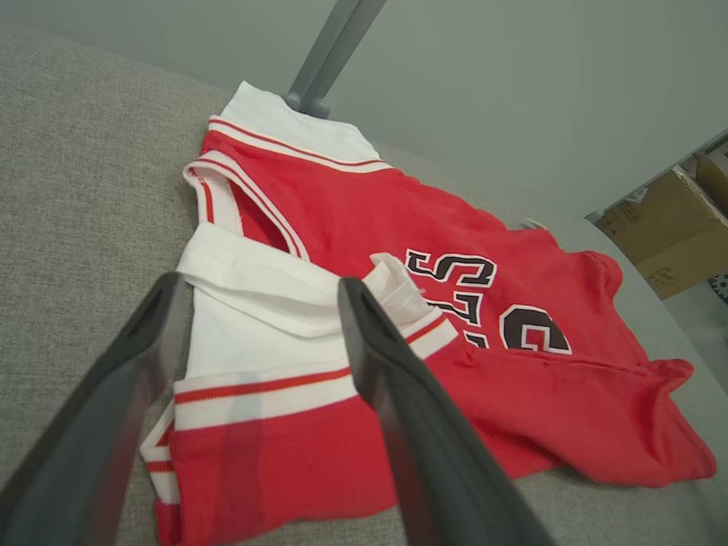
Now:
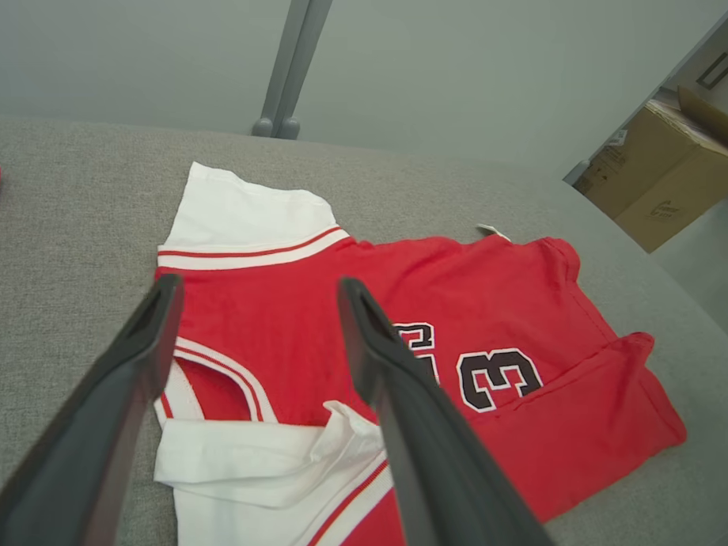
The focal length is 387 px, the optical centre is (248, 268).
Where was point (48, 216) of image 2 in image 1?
out of view
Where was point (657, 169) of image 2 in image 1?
[669, 236]
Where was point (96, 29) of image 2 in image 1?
out of view
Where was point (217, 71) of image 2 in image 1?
[251, 23]
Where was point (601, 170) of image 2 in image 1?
[611, 224]
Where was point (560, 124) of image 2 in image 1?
[591, 169]
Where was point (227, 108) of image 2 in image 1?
[252, 72]
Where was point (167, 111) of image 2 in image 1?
[181, 59]
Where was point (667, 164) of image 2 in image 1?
[681, 233]
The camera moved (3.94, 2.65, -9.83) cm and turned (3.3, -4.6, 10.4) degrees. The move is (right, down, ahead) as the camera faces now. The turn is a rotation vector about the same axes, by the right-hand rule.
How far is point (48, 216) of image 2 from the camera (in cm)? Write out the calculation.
Match in image 1: out of view, so can't triangulate
Depth by eye ≈ 26.5 cm
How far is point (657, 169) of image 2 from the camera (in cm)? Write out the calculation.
Match in image 1: (669, 236)
Lens distortion: too large to triangulate
Depth by eye ≈ 86.7 cm
